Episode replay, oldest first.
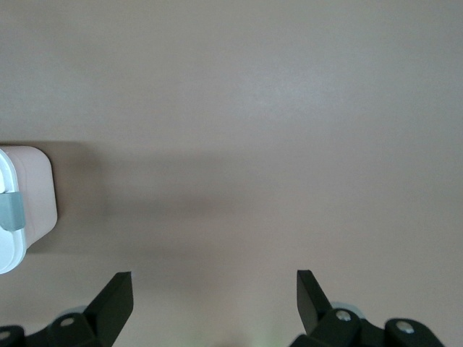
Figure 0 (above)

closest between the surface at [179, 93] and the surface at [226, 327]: the surface at [179, 93]
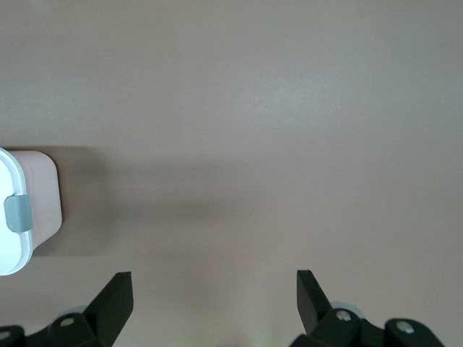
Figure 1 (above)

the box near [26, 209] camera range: 49 centimetres
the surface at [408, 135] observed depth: 58 centimetres
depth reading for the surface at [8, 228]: 48 centimetres
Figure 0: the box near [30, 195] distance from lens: 51 centimetres
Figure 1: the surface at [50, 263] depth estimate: 66 centimetres
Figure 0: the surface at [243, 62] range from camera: 55 centimetres
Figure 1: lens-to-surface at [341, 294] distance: 65 centimetres
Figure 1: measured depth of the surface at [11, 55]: 58 centimetres
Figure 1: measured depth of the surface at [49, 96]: 59 centimetres
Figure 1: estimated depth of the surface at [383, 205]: 61 centimetres
